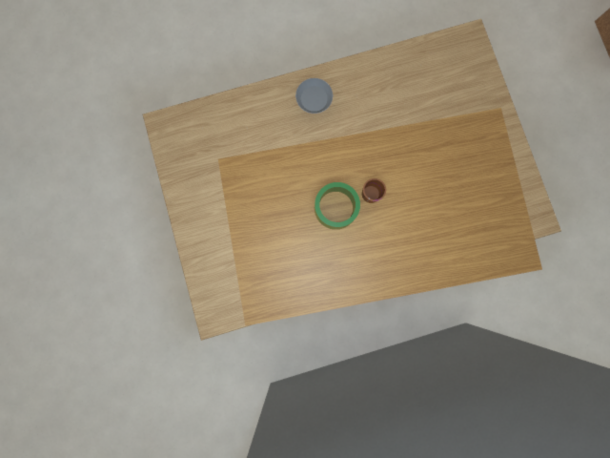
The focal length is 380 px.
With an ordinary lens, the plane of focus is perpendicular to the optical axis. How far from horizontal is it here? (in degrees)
around 7 degrees
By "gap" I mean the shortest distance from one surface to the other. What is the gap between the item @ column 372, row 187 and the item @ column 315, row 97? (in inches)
around 8 inches
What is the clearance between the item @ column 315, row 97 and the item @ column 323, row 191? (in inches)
around 7 inches
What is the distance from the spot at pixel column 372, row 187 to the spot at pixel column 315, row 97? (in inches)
around 10 inches
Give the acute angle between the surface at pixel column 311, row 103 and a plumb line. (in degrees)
around 89 degrees
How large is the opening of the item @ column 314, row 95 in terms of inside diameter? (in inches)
around 3 inches
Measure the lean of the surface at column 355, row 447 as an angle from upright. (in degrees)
around 0 degrees
